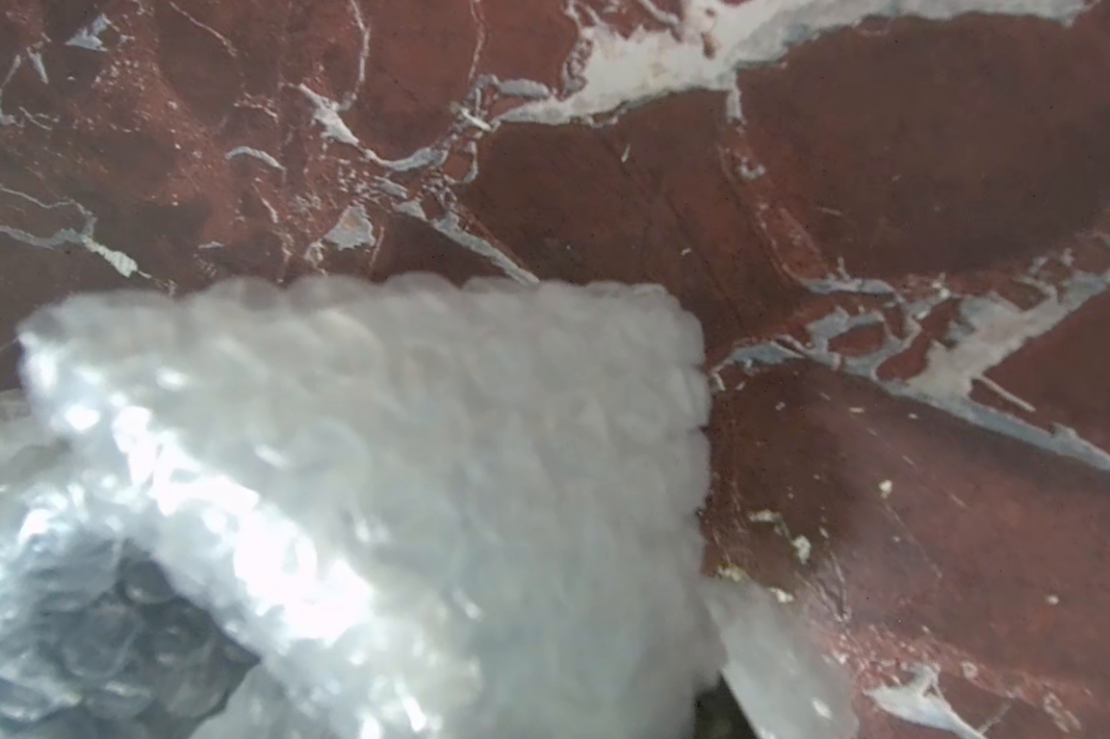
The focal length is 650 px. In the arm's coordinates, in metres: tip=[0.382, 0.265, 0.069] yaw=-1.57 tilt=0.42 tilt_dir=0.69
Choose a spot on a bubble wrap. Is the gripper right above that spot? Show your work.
Bubble wrap: pixel (477, 645)
Going straight down, the gripper lands at: (646, 511)
Error right in the image: about -0.003 m
Error up in the image: about 0.023 m, after correcting for the viewing angle (in raw pixels, the point is below the landing spot)
Image right, in the arm's axes = (cos(yaw), sin(yaw)) = (cos(-1.57), sin(-1.57)) = (0.001, -1.000)
Image up, in the arm's axes = (-sin(yaw), cos(yaw)) = (1.000, 0.001)
Move = error right * image right + error up * image up = -0.003 * (0.001, -1.000) + 0.023 * (1.000, 0.001) = (0.023, 0.003) m
Goal = tip + move = (0.382, 0.265) + (0.023, 0.003) = (0.405, 0.268) m
Distance to move = sqrt(0.023^2 + 0.003^2) = 0.023 m
Lined up (within 0.02 m)? 0.023 >= 0.02, so no
